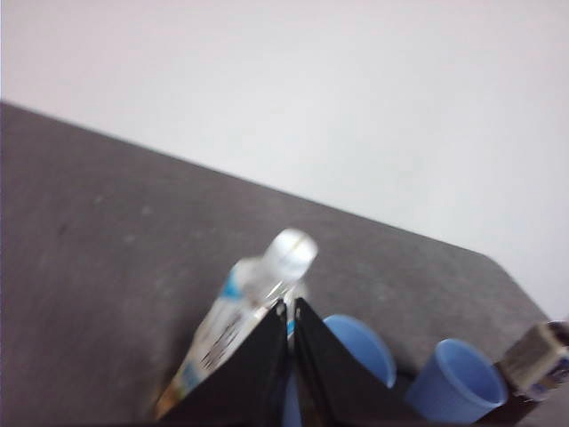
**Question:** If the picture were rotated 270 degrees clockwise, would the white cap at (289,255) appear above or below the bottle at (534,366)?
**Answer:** below

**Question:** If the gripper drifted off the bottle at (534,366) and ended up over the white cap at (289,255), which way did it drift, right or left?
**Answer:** left

